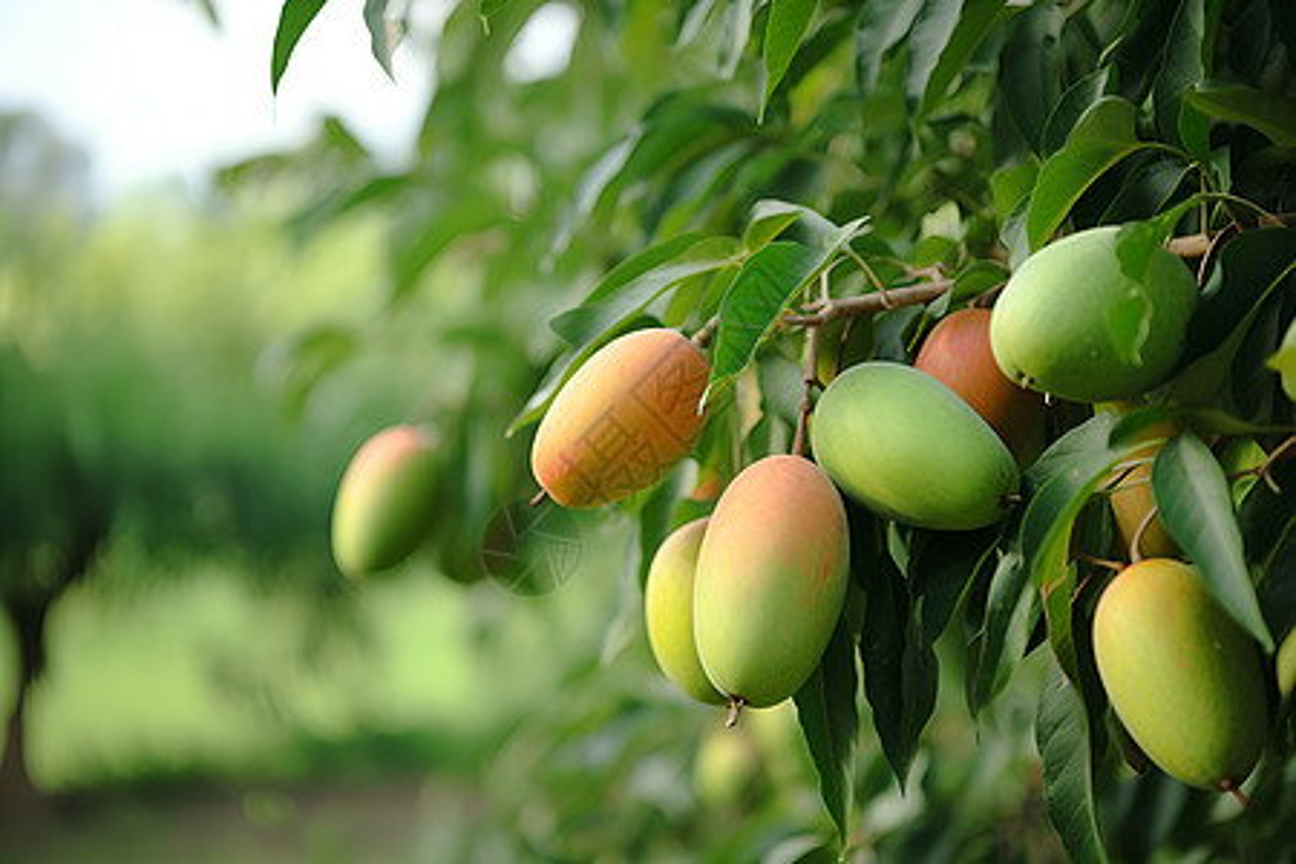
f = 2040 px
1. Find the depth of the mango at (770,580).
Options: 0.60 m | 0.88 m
0.88 m
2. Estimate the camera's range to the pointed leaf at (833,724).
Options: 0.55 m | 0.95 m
0.95 m
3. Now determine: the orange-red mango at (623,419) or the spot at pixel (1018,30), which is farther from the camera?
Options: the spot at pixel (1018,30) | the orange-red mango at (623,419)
the spot at pixel (1018,30)
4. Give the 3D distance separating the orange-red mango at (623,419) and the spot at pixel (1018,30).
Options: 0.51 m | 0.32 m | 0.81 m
0.32 m
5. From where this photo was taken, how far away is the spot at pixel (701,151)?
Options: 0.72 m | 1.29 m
1.29 m
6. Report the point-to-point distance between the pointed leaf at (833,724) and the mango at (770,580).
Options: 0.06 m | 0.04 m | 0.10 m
0.10 m
